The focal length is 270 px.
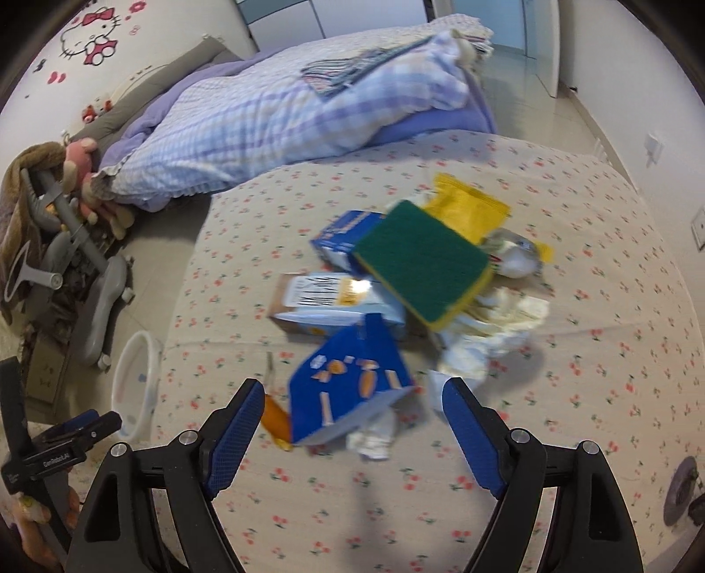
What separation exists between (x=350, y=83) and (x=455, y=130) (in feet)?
0.546

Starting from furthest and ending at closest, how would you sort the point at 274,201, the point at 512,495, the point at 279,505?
1. the point at 274,201
2. the point at 279,505
3. the point at 512,495

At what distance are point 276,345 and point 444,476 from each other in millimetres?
195

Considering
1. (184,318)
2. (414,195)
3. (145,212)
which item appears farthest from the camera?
(145,212)

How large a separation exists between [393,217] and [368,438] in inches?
6.51

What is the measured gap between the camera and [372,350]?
0.183 meters

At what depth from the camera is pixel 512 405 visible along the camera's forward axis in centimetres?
18.5

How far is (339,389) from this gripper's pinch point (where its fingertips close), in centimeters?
6.0

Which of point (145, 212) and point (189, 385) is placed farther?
point (145, 212)

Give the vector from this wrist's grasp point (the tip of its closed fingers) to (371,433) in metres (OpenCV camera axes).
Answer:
(0.011, 0.055, 0.059)

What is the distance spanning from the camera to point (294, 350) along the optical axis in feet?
0.832

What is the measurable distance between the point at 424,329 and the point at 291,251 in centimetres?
17.9

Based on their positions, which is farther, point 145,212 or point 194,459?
point 145,212

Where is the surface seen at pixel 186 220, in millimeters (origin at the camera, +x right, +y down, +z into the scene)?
(-789, -425, 1049)

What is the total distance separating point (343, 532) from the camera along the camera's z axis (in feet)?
0.550

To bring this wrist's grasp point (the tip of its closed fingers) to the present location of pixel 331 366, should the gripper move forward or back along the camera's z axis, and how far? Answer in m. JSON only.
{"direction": "forward", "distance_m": 0.073}

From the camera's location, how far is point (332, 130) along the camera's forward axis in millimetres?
331

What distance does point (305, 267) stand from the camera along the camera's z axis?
29.6 cm

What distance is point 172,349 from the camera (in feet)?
1.004

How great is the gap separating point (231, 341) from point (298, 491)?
0.172m

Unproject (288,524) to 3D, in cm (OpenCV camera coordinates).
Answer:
(-5.8, 18.6, 17.8)

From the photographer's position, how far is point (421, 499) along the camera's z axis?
16.9 centimetres

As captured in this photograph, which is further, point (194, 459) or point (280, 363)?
point (280, 363)

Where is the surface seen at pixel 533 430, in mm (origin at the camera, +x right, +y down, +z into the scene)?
(145, 97, 171)

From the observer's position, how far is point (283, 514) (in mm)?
184

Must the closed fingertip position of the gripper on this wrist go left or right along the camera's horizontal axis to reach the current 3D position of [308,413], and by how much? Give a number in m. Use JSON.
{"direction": "left", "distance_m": 0.036}

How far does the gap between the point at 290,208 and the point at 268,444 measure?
29.6cm
